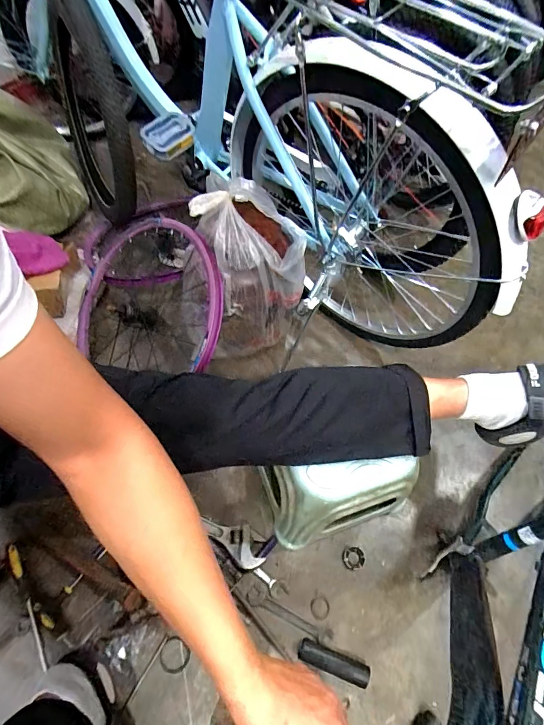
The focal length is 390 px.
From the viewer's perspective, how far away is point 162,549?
0.33m

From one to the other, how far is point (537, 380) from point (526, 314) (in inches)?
21.69

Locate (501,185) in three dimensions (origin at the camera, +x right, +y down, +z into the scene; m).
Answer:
(0.278, -0.215, 0.468)

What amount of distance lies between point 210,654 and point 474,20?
0.71m

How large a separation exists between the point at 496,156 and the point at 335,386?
1.153 ft

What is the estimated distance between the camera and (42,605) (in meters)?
0.67

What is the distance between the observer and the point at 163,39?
1278 mm

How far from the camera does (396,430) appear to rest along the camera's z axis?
0.60 metres

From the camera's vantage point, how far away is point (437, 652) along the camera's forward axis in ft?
2.23

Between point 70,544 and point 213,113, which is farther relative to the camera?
point 213,113

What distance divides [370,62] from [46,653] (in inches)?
38.50

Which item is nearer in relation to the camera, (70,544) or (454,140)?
(454,140)

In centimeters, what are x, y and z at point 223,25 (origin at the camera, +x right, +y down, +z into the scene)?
(-7.8, -54.0, 61.7)

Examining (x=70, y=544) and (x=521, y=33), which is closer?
(x=521, y=33)

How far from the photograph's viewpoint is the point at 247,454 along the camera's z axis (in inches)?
22.17

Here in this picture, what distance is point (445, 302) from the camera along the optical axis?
717 mm

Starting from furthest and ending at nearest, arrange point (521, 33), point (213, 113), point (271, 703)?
point (213, 113)
point (521, 33)
point (271, 703)

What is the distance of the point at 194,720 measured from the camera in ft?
2.00

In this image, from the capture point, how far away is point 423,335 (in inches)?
32.07

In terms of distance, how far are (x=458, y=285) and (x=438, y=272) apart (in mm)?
40

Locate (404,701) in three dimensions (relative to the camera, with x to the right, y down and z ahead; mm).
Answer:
(221, 567, 643)

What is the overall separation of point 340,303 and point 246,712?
2.810ft

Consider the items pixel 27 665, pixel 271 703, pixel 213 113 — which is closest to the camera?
pixel 271 703
